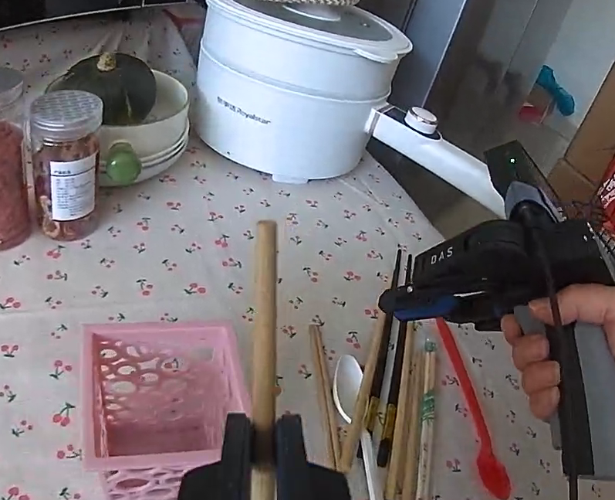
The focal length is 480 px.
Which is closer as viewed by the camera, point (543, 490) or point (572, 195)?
point (543, 490)

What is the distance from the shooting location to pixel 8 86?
0.272m

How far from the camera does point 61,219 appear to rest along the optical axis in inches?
14.02

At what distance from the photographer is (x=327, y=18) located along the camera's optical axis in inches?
18.66

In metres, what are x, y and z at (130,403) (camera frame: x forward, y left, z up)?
(0.250, 0.101, -0.087)

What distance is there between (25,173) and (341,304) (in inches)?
11.44

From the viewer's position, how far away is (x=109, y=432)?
26.2 cm

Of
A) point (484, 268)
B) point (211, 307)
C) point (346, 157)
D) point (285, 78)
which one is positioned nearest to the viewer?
point (484, 268)

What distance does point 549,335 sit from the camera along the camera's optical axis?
244 millimetres

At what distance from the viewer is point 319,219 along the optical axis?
0.499 metres

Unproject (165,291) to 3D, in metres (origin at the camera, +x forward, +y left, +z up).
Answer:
(0.367, 0.113, -0.032)

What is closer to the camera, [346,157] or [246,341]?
[246,341]

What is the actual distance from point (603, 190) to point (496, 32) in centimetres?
36.0

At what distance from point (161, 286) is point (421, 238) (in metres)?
0.299

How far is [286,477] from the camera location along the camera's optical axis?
0.285ft

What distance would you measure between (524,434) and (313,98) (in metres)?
0.365

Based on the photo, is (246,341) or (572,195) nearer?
(246,341)

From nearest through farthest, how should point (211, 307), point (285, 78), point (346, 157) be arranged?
point (211, 307) < point (285, 78) < point (346, 157)

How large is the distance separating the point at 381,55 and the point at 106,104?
259 mm

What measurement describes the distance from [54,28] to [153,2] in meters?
0.137

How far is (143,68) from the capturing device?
0.439 m

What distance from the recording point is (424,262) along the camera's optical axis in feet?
0.966

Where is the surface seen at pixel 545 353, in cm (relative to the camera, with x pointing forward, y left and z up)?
(23.9, -13.5, -5.4)
